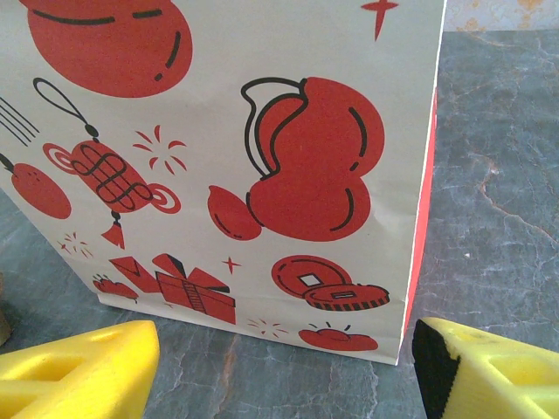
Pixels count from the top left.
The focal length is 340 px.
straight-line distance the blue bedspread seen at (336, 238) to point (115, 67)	Blue bedspread not found.
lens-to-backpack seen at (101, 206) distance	Can't see any backpack.
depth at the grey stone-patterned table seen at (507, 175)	27.6 centimetres.
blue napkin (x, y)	Blue napkin not visible.
